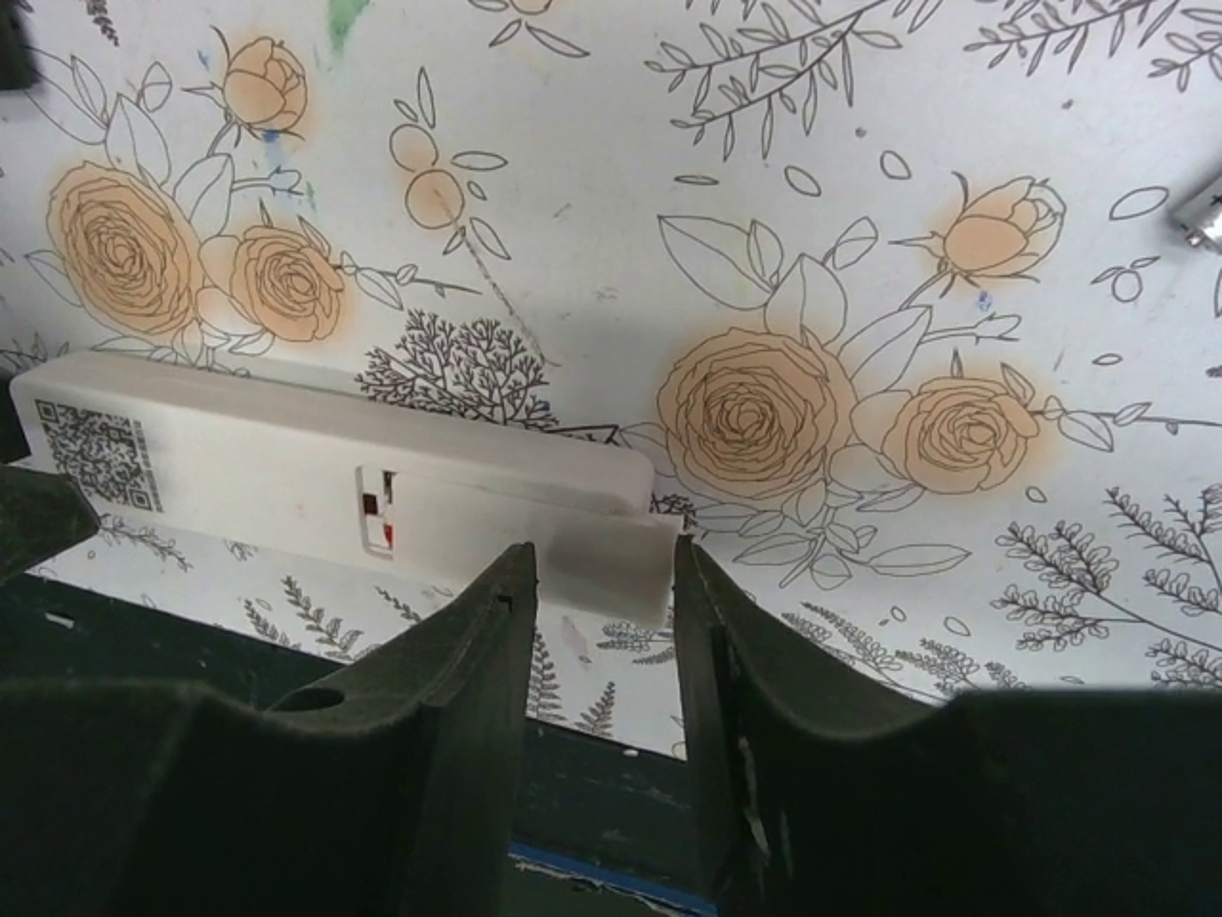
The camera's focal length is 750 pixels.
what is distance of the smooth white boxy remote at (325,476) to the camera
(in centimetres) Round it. 16 centimetres from the camera.
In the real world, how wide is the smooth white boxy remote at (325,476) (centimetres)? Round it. Looks like 4 centimetres.
